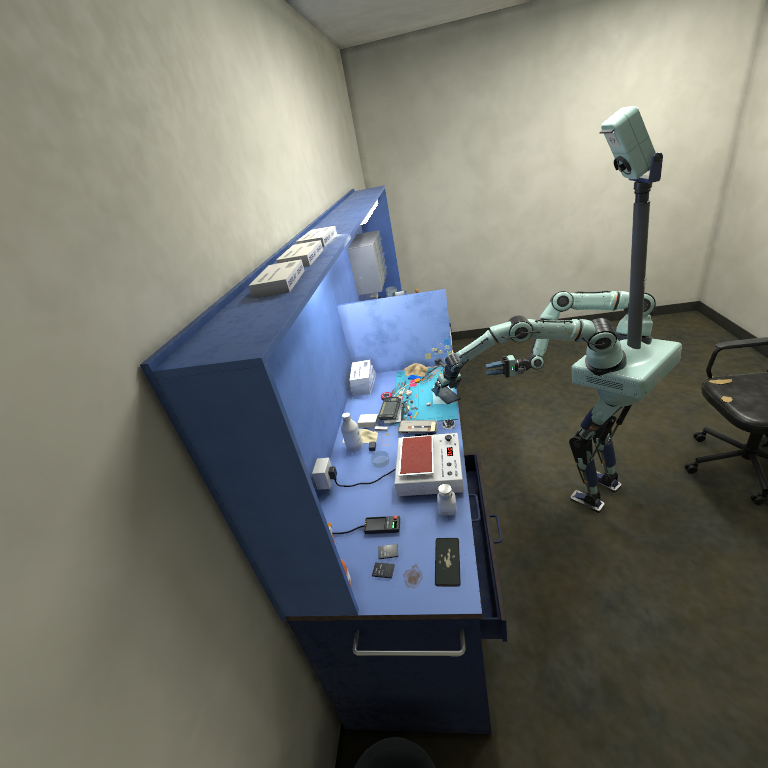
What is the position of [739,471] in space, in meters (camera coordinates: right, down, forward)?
(1.948, 0.479, 2.258)

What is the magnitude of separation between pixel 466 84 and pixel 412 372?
2.422 meters

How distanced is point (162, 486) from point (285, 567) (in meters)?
0.422

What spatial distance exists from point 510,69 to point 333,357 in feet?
8.926

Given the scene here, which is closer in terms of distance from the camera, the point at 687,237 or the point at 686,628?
the point at 686,628

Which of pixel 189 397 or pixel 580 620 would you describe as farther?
pixel 580 620

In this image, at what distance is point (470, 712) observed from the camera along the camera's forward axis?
4.639 ft

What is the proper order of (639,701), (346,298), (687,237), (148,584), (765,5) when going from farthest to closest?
(687,237)
(765,5)
(346,298)
(639,701)
(148,584)

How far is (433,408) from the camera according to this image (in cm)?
192.5

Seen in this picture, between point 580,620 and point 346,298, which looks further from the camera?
point 346,298

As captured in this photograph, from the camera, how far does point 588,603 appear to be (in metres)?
1.816

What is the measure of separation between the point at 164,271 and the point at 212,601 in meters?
0.721

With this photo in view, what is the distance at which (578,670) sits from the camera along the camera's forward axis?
5.286ft

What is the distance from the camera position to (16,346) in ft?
1.822

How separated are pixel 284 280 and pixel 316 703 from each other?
1388 mm

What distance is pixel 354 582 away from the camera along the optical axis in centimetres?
124.1

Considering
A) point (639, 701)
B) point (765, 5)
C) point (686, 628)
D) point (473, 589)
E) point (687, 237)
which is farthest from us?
point (687, 237)

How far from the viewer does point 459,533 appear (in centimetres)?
132.1

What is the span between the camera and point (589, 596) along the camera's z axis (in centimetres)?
184.0

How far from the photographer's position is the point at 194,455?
2.882 ft

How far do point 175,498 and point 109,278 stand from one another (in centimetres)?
43.2

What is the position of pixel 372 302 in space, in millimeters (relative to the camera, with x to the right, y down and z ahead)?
(-59, -417, 2106)

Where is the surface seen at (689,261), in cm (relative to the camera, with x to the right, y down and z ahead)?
(270.1, -108.3, 364.4)
